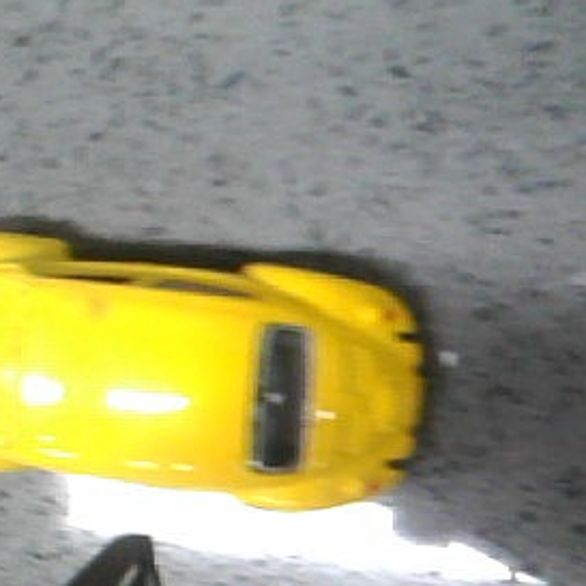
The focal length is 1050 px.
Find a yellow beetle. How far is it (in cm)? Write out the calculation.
Location: (262, 383)
Endpoints: (141, 482), (166, 266)
Span in pixels = √((166 - 141)² + (482 - 266)²) = 217 px
Physical span ≈ 3.9 cm
Distance from the camera = focal length × physical span / span in pixels = 1050 × 3.9 / 217 = 18.9 cm
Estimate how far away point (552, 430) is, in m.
0.207
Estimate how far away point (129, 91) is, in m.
0.221
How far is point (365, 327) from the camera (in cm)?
19.7
